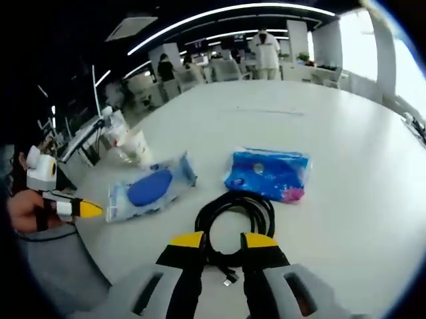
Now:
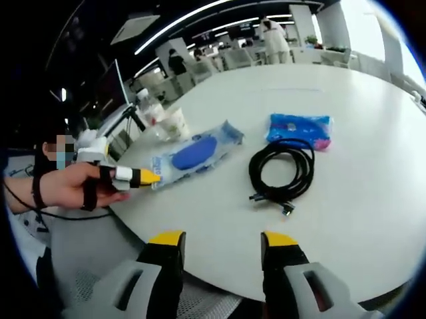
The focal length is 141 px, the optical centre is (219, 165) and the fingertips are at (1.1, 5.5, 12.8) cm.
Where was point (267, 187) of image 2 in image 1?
[213, 250]
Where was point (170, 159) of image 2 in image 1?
[126, 190]
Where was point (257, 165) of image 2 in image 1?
[206, 218]
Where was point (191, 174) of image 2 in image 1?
[141, 214]
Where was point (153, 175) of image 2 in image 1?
[98, 210]
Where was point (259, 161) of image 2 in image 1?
[210, 214]
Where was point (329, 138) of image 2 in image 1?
[303, 187]
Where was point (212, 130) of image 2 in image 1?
[170, 161]
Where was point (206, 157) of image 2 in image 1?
[159, 195]
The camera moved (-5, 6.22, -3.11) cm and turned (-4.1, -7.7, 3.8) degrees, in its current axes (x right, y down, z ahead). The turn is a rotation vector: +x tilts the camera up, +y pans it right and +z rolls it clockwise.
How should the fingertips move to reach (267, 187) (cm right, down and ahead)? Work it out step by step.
Match in image 1: (213, 250)
Lens distortion: too large to triangulate
Depth ≈ 18.6 cm
Right of the camera ≈ 6.8 cm
Down from the camera ≈ 3.0 cm
From the fingertips = (right, down, depth) - fingertips = (6.8, 3.0, 18.6) - (1.1, 5.5, 12.8) = (5.7, -2.5, 5.8) cm
Would closing now pinch that exact spot? no
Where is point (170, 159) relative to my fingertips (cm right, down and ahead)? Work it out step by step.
Match in image 1: (126, 190)
Lens distortion: too large to triangulate
Depth ≈ 32.5 cm
Right of the camera ≈ -11.6 cm
Down from the camera ≈ -1.4 cm
From the fingertips = (right, down, depth) - fingertips = (-11.6, -1.4, 32.5) - (1.1, 5.5, 12.8) = (-12.7, -6.9, 19.7) cm
Would closing now pinch that exact spot? no
